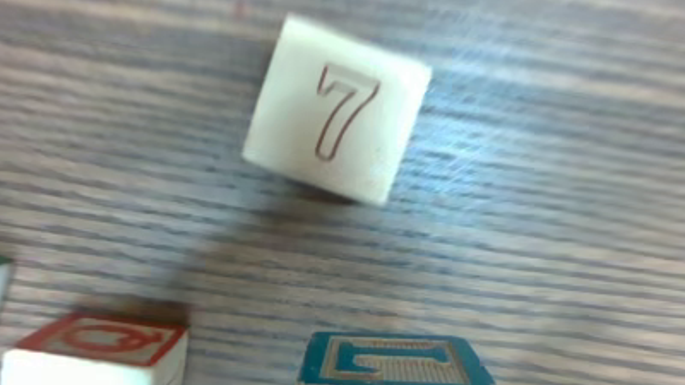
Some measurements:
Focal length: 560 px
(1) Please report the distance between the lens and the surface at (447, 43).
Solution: 140 millimeters
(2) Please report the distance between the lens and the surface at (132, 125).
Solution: 140 millimeters
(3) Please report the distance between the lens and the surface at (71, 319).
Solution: 134 millimeters
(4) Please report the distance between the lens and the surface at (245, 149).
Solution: 110 millimeters
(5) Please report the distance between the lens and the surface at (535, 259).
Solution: 142 millimeters
